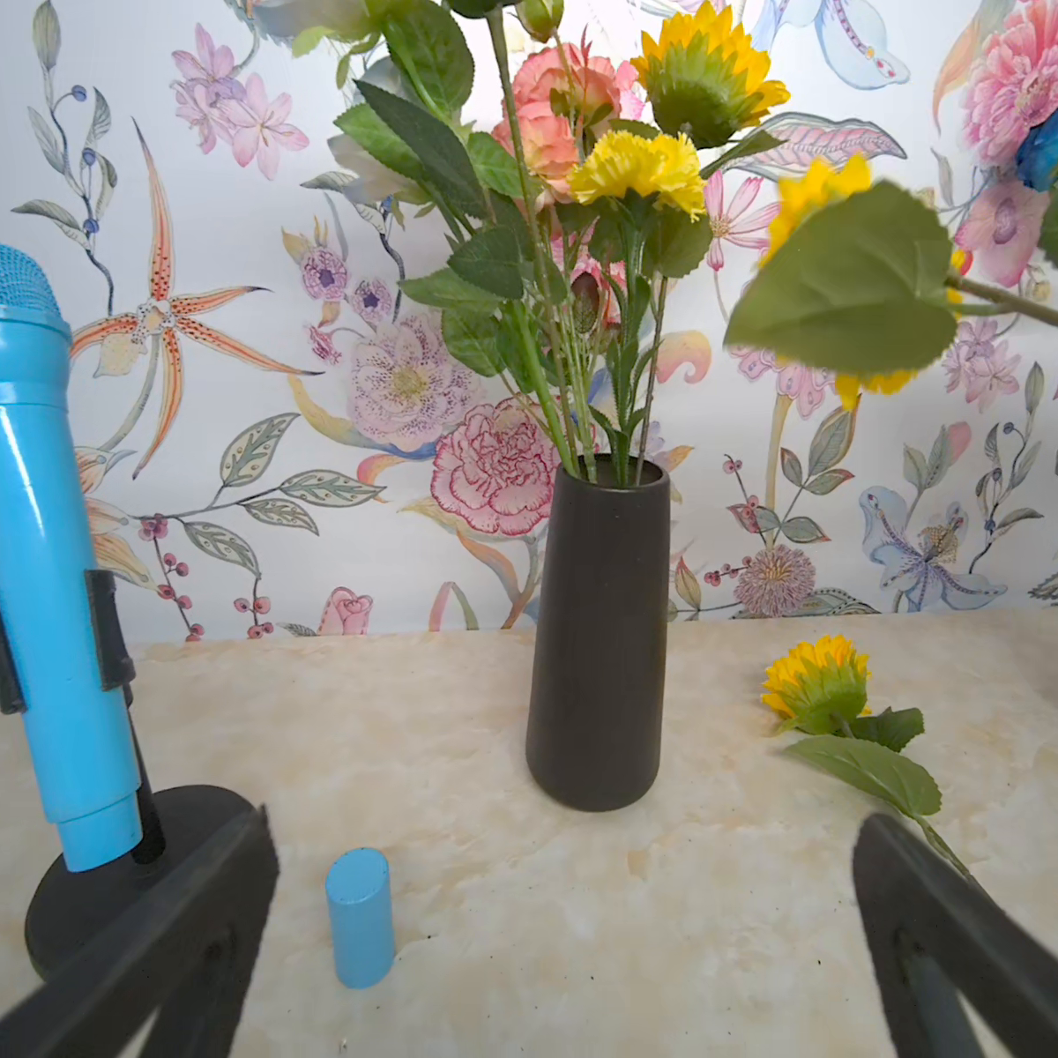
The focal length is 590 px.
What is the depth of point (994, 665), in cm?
57.3
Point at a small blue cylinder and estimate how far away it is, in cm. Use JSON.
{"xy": [361, 916], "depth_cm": 28.0}
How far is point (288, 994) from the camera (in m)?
0.29
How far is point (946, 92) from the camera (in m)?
0.51
